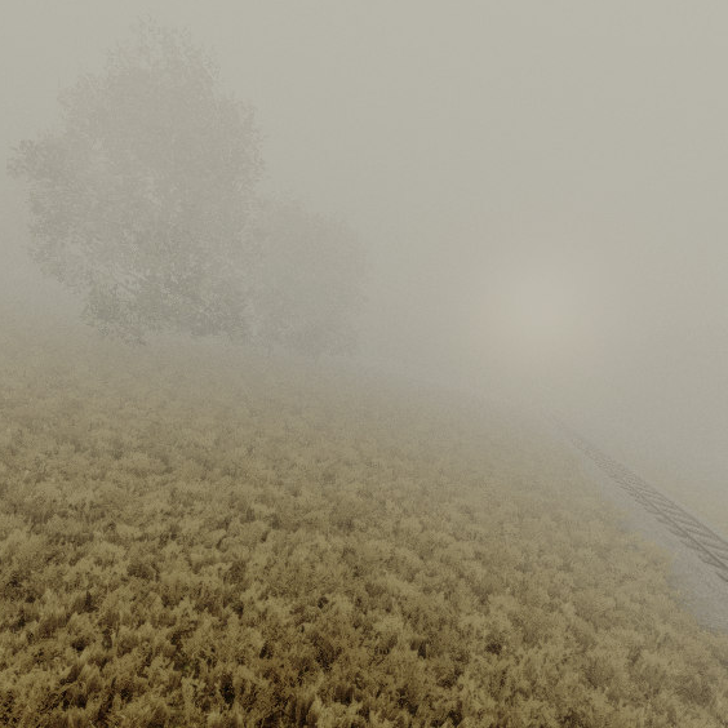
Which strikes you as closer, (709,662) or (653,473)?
(709,662)

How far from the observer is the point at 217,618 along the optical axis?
6.51 meters

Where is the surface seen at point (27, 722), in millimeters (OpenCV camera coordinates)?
(-3457, 3693, 4245)

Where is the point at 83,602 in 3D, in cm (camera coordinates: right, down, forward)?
(-423, 360, 623)

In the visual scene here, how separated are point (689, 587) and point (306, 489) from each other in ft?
36.3

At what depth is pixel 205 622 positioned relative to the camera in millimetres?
6275

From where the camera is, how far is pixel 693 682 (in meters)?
7.79

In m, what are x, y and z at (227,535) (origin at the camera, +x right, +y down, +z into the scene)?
(-2.96, 3.75, 9.00)

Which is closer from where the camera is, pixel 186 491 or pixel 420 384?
pixel 186 491

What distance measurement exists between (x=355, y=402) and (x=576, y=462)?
46.8ft

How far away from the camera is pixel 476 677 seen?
6.41 m

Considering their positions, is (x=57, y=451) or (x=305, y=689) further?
(x=57, y=451)

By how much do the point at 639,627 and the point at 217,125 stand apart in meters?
29.7

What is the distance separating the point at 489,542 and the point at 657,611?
4.20m

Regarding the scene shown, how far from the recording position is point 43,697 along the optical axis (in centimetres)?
451

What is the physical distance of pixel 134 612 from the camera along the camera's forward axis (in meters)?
6.01

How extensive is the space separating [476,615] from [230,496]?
6.13m

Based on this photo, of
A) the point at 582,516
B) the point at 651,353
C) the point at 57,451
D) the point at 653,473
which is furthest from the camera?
the point at 651,353

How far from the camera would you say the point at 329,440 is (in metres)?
18.1

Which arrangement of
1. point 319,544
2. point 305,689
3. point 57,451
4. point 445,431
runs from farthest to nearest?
point 445,431 > point 57,451 > point 319,544 > point 305,689
